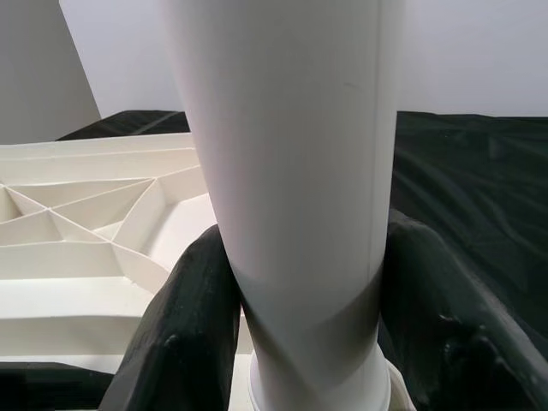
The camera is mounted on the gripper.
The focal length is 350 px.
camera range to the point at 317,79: 52mm
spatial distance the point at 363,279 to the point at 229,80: 45mm
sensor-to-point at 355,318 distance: 73mm
